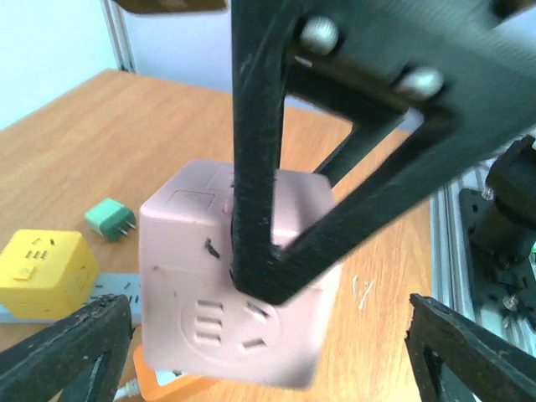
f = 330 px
will need to grip the green charger @ x=109, y=218, how wide is it
Roughly is fine. -> 5 centimeters
which is deeper the green charger @ x=109, y=218 or the pink socket cube @ x=203, y=328 -> the green charger
